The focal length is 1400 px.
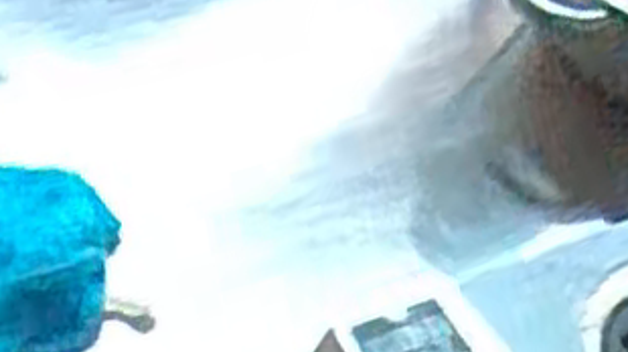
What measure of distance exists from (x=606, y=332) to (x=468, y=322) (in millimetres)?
52

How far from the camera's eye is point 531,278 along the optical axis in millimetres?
552

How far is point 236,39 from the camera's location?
0.887m

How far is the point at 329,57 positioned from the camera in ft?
2.969

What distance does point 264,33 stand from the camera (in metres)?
0.887

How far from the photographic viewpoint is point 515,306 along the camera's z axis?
53.9cm

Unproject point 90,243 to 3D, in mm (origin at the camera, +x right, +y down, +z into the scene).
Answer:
(-107, 32, 668)

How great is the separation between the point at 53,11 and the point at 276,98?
0.524 ft

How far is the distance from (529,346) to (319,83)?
0.415 m

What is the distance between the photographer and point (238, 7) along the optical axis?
87.1 cm

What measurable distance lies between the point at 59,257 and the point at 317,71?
0.985 feet

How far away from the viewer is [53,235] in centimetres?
66.3

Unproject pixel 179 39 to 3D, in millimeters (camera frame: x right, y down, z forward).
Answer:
(-83, -84, 853)

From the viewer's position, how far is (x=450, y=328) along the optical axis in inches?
20.79

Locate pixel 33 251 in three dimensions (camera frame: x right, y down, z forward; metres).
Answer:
(-0.132, 0.036, 0.662)

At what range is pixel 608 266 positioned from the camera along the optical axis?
0.560 metres
